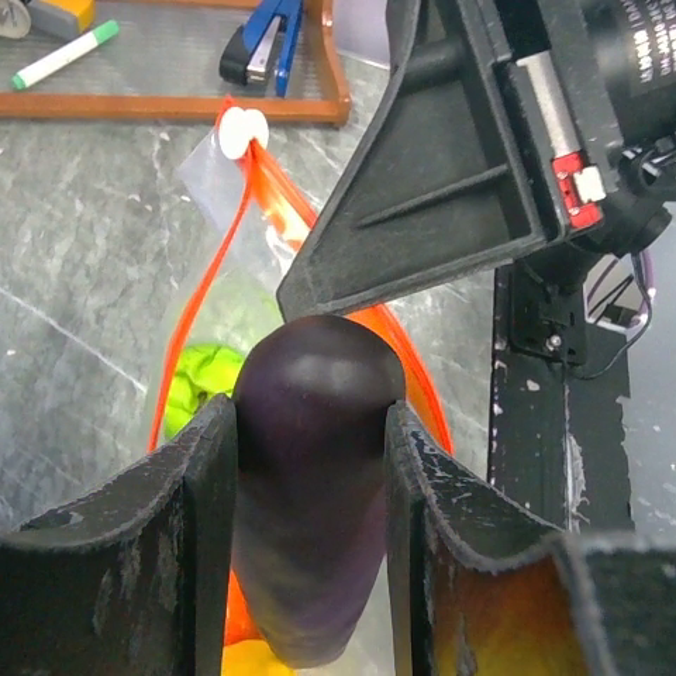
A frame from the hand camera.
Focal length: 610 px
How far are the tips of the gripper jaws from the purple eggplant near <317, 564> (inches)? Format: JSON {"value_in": 1.6}
